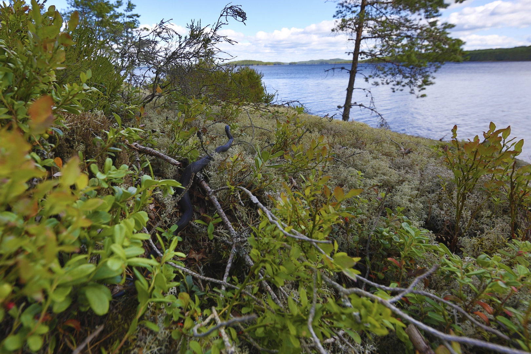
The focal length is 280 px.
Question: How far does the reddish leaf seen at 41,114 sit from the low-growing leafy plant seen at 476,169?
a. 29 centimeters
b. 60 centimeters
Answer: b

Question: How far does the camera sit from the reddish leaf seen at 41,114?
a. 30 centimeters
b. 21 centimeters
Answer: b

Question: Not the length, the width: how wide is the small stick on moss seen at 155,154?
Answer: 1 centimeter.

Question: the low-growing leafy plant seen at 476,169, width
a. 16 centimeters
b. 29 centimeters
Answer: a

